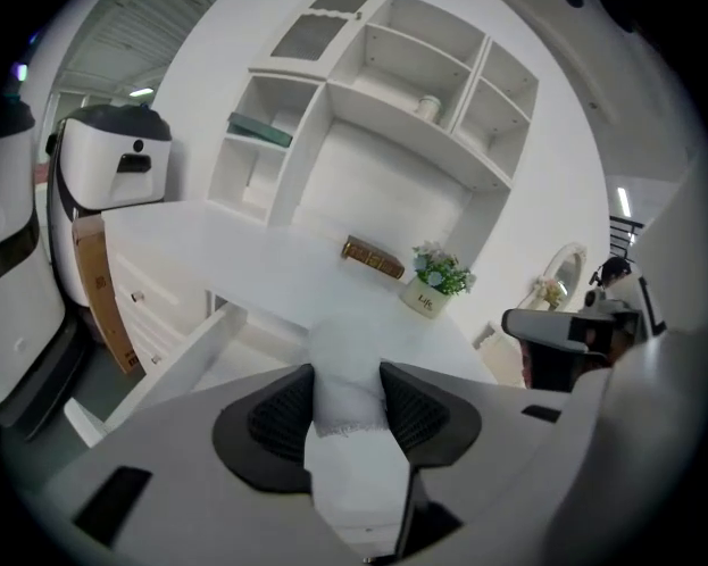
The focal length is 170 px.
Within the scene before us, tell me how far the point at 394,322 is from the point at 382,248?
1.569ft

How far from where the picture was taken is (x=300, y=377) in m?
0.077

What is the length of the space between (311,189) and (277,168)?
18.4cm

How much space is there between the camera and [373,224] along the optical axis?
28.71 inches

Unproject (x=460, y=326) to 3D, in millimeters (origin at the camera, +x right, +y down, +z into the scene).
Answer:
(651, 267, 940)

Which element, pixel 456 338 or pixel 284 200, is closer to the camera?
pixel 456 338

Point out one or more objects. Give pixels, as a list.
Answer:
- drawer [171,365]

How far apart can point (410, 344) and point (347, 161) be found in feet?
2.348

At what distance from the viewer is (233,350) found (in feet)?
0.848

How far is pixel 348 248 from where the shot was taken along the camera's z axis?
0.554 m

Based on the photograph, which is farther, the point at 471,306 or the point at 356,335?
the point at 471,306

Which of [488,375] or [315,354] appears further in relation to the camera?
[488,375]

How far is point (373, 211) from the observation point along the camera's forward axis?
2.327 ft

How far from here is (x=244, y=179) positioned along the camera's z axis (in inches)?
23.94

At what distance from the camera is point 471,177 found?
1.772ft

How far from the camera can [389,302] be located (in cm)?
42.7

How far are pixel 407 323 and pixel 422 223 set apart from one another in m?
0.531

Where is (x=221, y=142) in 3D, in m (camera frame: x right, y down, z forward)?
(-0.440, -0.470, 0.382)
